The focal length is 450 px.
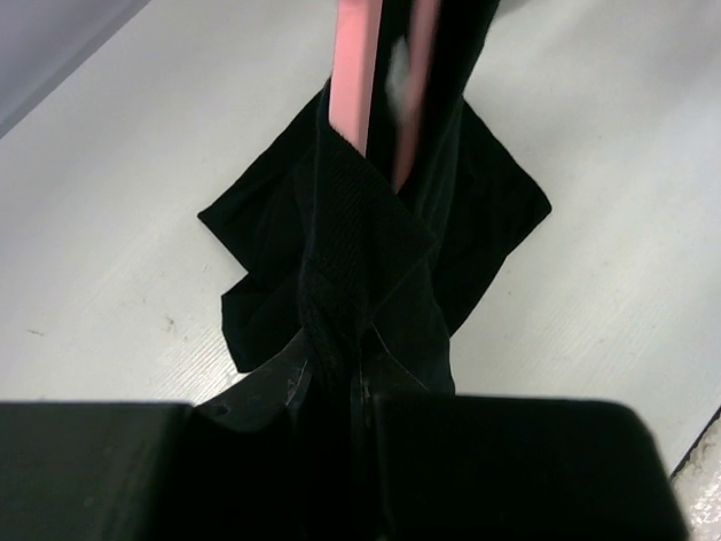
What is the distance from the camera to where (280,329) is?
39.9cm

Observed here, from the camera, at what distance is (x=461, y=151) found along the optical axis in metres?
0.433

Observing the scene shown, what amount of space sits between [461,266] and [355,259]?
315 millimetres

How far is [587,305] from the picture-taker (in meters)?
0.403

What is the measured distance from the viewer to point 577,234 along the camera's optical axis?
418 millimetres

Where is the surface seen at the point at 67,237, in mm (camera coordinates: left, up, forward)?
(294, 33, 441)

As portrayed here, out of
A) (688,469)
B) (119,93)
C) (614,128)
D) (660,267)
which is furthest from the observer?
(119,93)

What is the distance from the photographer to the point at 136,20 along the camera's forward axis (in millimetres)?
498

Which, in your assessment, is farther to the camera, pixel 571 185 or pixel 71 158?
pixel 71 158

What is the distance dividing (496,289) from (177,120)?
365 mm

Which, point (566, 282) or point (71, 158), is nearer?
point (566, 282)

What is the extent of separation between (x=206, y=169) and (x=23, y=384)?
26.7 cm

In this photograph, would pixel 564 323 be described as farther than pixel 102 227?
No

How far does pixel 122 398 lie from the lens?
0.403 metres

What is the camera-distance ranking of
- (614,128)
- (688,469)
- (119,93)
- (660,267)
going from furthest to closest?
(119,93) → (614,128) → (660,267) → (688,469)

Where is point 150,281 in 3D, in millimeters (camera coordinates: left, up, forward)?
(202, -11, 427)

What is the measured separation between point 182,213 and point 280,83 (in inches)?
6.70

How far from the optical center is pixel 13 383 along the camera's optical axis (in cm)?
41.0

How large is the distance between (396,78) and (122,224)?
1.344 feet

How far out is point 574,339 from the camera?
1.302 feet

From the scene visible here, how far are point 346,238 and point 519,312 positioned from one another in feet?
1.103

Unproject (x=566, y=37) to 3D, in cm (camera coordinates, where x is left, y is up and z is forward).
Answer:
(-21.5, 24.2, 46.7)

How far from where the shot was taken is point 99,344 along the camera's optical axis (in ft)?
1.361
